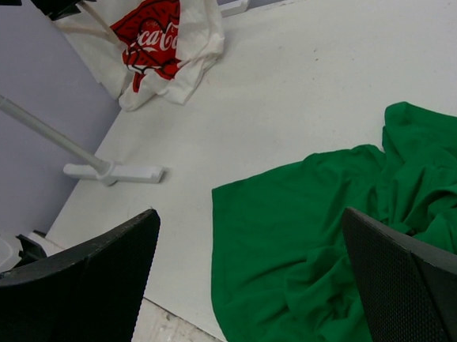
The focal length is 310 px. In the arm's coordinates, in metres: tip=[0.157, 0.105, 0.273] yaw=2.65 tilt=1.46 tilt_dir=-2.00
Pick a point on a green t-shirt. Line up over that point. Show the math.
Green t-shirt: pixel (287, 298)
Going straight down, the gripper lands at: (372, 297)
Gap right in the picture ≈ -0.081 m
Gap up in the picture ≈ 0.000 m
Picture right, in the arm's axes = (cos(yaw), sin(yaw)) = (cos(2.65), sin(2.65)) = (-0.882, 0.472)
Picture up, in the arm's axes = (-sin(yaw), cos(yaw)) = (-0.472, -0.882)
Move = gap right × picture right + gap up × picture up = -0.081 × (-0.882, 0.472) + 0.000 × (-0.472, -0.882) = (0.071, -0.038) m
New position = tip + move = (0.157, 0.105) + (0.071, -0.038) = (0.228, 0.067) m
Distance to move = √(0.071² + (-0.038)²) = 0.081 m
Lined up already (within 0.02 m)? 0.081 ≥ 0.02, so no
